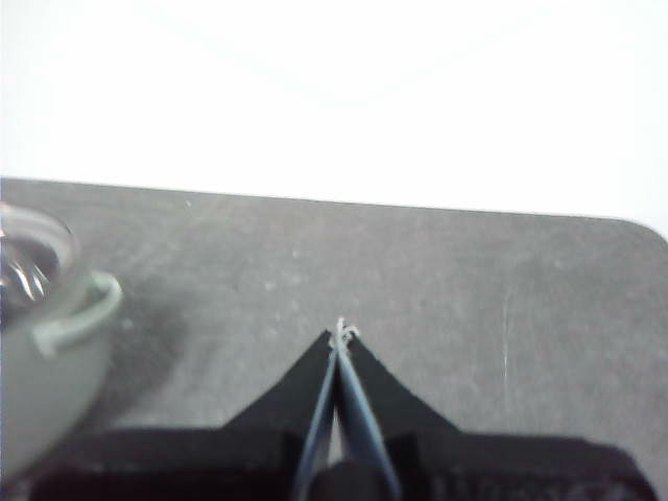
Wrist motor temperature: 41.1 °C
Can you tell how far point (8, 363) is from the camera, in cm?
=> 29.5 cm.
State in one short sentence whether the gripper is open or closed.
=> The gripper is closed, with its finger tips together.
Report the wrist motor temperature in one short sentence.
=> The wrist motor temperature is 41.1 °C.
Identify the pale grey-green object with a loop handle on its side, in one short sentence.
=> It is a pot.
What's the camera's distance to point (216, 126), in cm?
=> 75.6 cm.
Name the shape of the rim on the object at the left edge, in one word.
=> Round
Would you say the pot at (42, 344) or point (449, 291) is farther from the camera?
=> Point (449, 291).
